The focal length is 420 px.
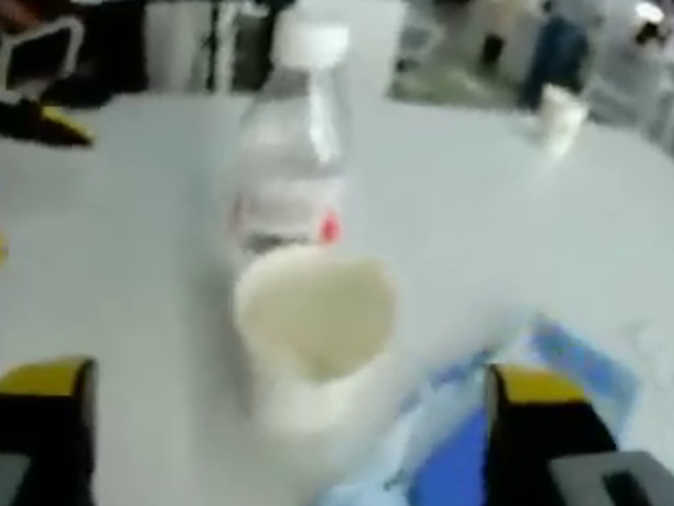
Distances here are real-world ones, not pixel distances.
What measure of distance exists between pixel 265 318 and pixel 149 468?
9.7cm

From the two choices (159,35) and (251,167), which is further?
(159,35)

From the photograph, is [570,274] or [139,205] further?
[570,274]

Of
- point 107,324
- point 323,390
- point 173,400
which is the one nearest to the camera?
point 323,390

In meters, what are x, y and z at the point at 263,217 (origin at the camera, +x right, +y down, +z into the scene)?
(-0.034, -0.016, 0.197)

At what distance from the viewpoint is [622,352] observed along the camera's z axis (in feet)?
0.931

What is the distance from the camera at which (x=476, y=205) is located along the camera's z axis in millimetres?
413

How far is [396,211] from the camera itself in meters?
0.379

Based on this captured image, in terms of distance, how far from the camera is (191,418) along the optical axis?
201 mm

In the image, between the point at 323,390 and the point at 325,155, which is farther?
the point at 325,155

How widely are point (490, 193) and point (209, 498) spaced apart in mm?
388

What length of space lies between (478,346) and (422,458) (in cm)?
9.8

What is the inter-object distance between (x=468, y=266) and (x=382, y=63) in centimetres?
183.3

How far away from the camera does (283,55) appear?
0.162m

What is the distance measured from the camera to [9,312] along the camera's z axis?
212 mm

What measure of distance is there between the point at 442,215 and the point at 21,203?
0.376m

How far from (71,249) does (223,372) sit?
0.149 m

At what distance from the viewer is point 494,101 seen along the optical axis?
313.3 cm

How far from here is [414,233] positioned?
358 millimetres

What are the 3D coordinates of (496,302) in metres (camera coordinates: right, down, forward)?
(0.122, 0.041, 0.310)

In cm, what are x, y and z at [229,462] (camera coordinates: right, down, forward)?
(-4.9, 10.6, 18.9)

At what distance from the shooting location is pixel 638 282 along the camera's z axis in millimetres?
358

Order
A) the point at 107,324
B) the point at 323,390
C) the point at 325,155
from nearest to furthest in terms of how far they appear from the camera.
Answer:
the point at 323,390 < the point at 325,155 < the point at 107,324
